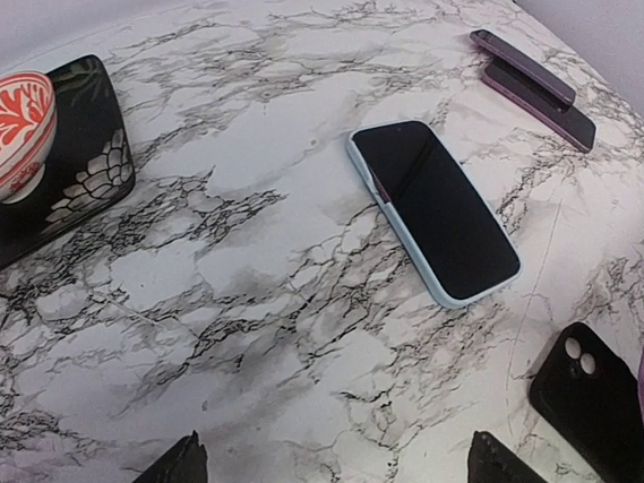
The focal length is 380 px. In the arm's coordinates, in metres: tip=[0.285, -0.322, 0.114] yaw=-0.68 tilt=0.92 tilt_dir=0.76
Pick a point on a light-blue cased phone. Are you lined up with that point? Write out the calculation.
Light-blue cased phone: pixel (438, 210)
Spot straight below the gripper: (305, 451)
Offset right in the image ~ 0.087 m
Offset up in the image ~ 0.150 m
Image right, in the arm's axes = (cos(yaw), sin(yaw)) = (cos(-0.68), sin(-0.68)) = (0.778, -0.629)
Image up, in the arm's axes = (-sin(yaw), cos(yaw)) = (0.629, 0.778)
Move = offset right * image right + offset up * image up = 0.087 * (0.778, -0.629) + 0.150 * (0.629, 0.778) = (0.162, 0.062) m
Goal = tip + move = (0.285, -0.322) + (0.162, 0.062) = (0.447, -0.260) m
Length of the move = sqrt(0.162**2 + 0.062**2) = 0.173 m
Lined up (within 0.02 m)? 0.173 >= 0.02, so no
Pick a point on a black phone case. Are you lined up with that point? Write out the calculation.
Black phone case: pixel (589, 408)
Spot straight below the gripper: (305, 451)
Offset right in the image ~ 0.190 m
Offset up in the image ~ 0.008 m
Image right, in the arm's axes = (cos(yaw), sin(yaw)) = (cos(-0.68), sin(-0.68)) = (0.778, -0.629)
Image up, in the arm's axes = (-sin(yaw), cos(yaw)) = (0.629, 0.778)
Move = offset right * image right + offset up * image up = 0.190 * (0.778, -0.629) + 0.008 * (0.629, 0.778) = (0.153, -0.113) m
Goal = tip + move = (0.285, -0.322) + (0.153, -0.113) = (0.438, -0.435) m
Length of the move = sqrt(0.153**2 + (-0.113)**2) = 0.190 m
Lined up (within 0.02 m)? 0.190 >= 0.02, so no
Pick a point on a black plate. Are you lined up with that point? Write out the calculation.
Black plate: pixel (89, 151)
Spot straight below the gripper: (305, 451)
Offset right in the image ~ -0.169 m
Offset up in the image ~ 0.191 m
Image right, in the arm's axes = (cos(yaw), sin(yaw)) = (cos(-0.68), sin(-0.68)) = (0.778, -0.629)
Image up, in the arm's axes = (-sin(yaw), cos(yaw)) = (0.629, 0.778)
Move = offset right * image right + offset up * image up = -0.169 * (0.778, -0.629) + 0.191 * (0.629, 0.778) = (-0.011, 0.255) m
Goal = tip + move = (0.285, -0.322) + (-0.011, 0.255) = (0.274, -0.067) m
Length of the move = sqrt((-0.011)**2 + 0.255**2) = 0.255 m
Lined up (within 0.02 m)? 0.255 >= 0.02, so no
